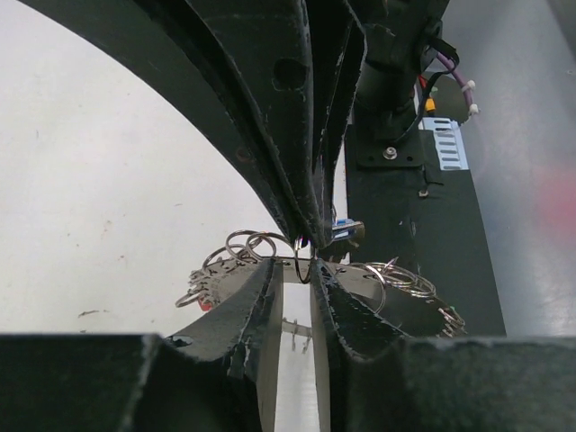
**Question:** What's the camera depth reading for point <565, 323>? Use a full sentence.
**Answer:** In camera coordinates, point <565, 323> has a depth of 32.5 cm.

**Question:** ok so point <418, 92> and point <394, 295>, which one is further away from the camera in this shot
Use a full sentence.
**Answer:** Of point <418, 92> and point <394, 295>, the one with the larger depth is point <418, 92>.

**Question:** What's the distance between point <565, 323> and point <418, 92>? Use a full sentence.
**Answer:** A straight line from point <565, 323> to point <418, 92> would be 28.0 cm long.

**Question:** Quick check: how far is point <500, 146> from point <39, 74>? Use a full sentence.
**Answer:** Point <500, 146> and point <39, 74> are 54.9 cm apart.

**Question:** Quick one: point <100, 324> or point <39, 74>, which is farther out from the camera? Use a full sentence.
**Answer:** Of point <39, 74> and point <100, 324>, the more remote from the camera is point <39, 74>.

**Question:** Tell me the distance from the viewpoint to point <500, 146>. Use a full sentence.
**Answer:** The depth of point <500, 146> is 41.6 cm.

